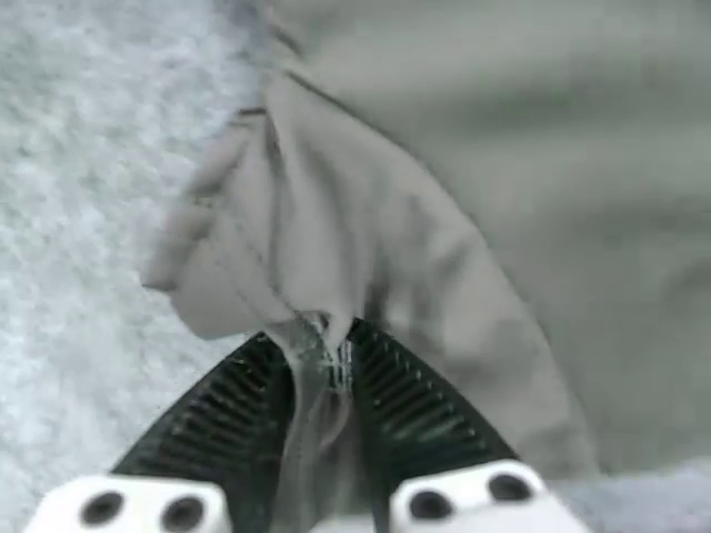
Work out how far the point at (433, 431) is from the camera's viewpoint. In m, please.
0.092 metres
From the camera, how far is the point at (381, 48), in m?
0.103 metres
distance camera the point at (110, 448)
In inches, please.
6.0 inches
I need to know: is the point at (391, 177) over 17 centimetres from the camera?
no
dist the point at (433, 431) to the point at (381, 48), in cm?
7.6 centimetres
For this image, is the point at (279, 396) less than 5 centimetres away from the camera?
no
